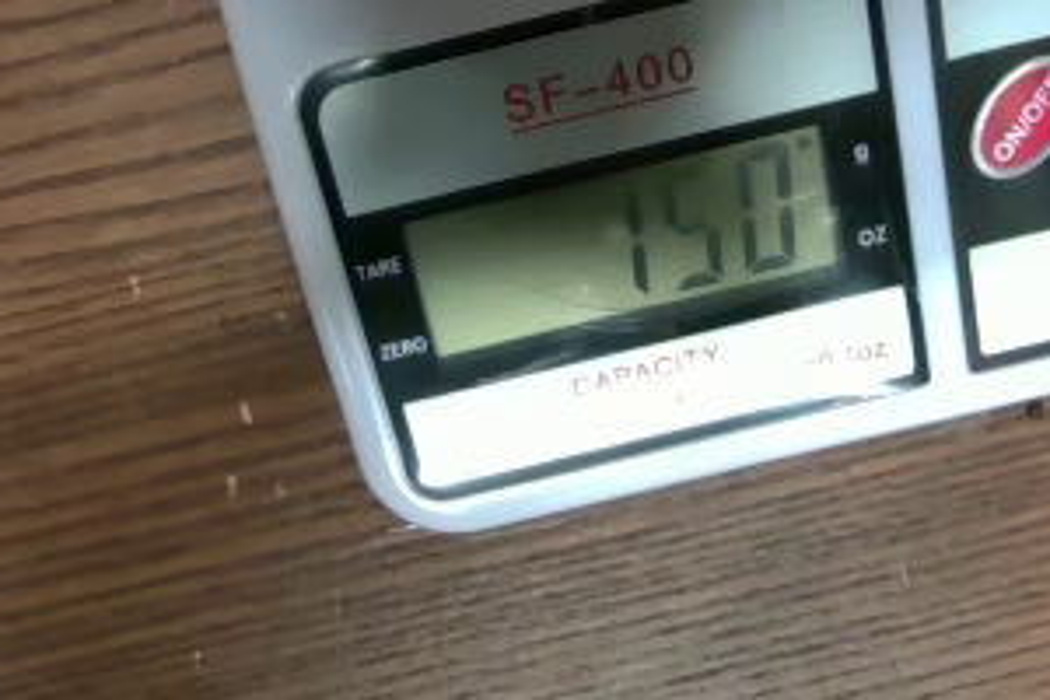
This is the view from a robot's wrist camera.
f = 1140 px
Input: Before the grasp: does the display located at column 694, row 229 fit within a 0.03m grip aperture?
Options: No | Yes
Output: Yes
